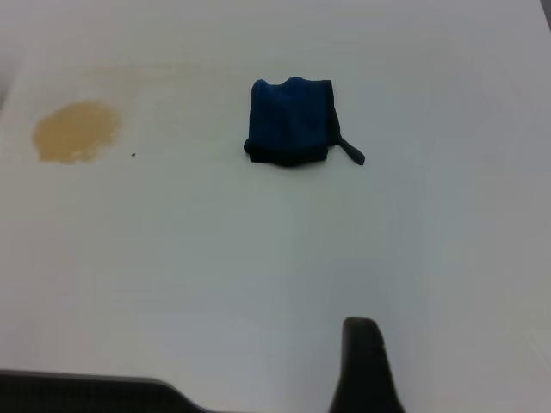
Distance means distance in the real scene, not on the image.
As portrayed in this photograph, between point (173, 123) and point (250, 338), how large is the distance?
280 millimetres

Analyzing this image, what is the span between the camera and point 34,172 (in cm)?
58.3

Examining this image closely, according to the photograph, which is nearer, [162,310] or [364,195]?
[162,310]

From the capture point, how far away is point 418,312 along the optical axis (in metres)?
0.492

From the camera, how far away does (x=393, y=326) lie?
1.590 feet

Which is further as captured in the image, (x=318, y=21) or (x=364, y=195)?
(x=318, y=21)

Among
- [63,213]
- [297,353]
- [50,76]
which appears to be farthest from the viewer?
[50,76]

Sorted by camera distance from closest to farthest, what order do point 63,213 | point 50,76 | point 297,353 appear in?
point 297,353, point 63,213, point 50,76

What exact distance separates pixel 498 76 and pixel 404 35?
5.19 inches

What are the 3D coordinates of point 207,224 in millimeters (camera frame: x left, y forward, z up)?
(66, 546, -14)

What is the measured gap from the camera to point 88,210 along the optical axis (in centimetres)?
55.6

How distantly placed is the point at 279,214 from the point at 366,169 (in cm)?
11.4

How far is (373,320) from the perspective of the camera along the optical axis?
1.602 feet

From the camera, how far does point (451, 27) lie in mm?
711

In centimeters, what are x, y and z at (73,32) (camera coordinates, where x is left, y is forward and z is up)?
(26.5, 71.0, 24.1)

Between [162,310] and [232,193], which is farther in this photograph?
[232,193]

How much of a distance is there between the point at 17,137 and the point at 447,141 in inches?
19.48

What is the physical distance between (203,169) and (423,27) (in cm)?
36.7

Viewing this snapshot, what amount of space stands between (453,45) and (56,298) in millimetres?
568

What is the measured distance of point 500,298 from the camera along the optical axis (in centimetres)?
49.9

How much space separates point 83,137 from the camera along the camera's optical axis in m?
0.611

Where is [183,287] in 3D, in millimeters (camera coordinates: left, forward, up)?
(84, 507, -75)

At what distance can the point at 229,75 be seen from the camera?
665mm
